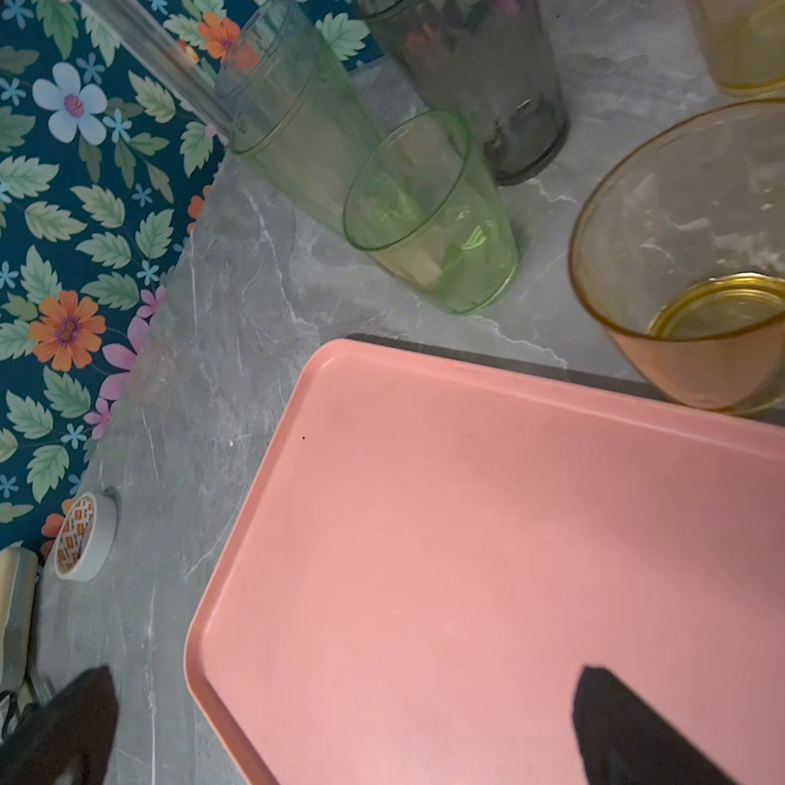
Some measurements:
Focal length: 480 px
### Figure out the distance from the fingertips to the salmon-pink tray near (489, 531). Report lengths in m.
0.185

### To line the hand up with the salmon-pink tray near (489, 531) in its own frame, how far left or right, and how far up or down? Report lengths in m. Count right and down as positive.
[0.083, 0.081]

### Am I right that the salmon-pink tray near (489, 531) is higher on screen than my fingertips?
yes

